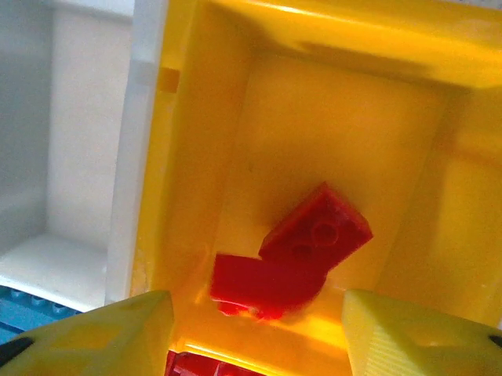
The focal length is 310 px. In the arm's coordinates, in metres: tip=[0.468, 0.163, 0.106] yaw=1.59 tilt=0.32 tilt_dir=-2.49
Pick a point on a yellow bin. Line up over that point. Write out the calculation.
Yellow bin: pixel (370, 97)
Spot straight below the gripper: (278, 241)
Offset right in the image ≈ 0.042 m
Offset up in the image ≈ 0.067 m
Image right, in the arm's axes = (cos(yaw), sin(yaw)) = (cos(1.59), sin(1.59)) = (-0.019, 1.000)
Image up, in the arm's axes = (-sin(yaw), cos(yaw)) = (-1.000, -0.019)
Move = offset right × image right + offset up × image up = 0.042 × (-0.019, 1.000) + 0.067 × (-1.000, -0.019) = (-0.068, 0.041) m
New position = tip + move = (0.468, 0.163) + (-0.068, 0.041) = (0.400, 0.204) m
Distance to move = √((-0.068)² + 0.041²) = 0.079 m
Lined up to begin with (within 0.02 m)? 0.079 ≥ 0.02, so no
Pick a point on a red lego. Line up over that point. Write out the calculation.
Red lego: pixel (256, 286)
Spot straight below the gripper: (278, 241)
Offset right in the image ≈ -0.006 m
Offset up in the image ≈ -0.012 m
Image right, in the arm's axes = (cos(yaw), sin(yaw)) = (cos(1.59), sin(1.59)) = (-0.019, 1.000)
Image up, in the arm's axes = (-sin(yaw), cos(yaw)) = (-1.000, -0.019)
Move = offset right × image right + offset up × image up = -0.006 × (-0.019, 1.000) + (-0.012) × (-1.000, -0.019) = (0.012, -0.006) m
New position = tip + move = (0.468, 0.163) + (0.012, -0.006) = (0.480, 0.157) m
Distance to move = √(0.012² + (-0.006)²) = 0.013 m
Lined up to begin with (within 0.02 m)? 0.013 < 0.02, so yes
